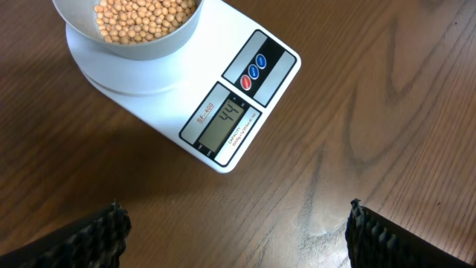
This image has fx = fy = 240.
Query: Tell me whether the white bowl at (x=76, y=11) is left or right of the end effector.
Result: Left.
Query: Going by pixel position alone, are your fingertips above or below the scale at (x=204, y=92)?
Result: Below.
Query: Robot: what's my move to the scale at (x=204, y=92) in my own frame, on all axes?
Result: 3.5cm left, 0.5cm up and 15.9cm forward.
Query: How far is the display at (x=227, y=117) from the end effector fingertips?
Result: 15.1cm.
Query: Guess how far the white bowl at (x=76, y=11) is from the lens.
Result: 18.9cm.
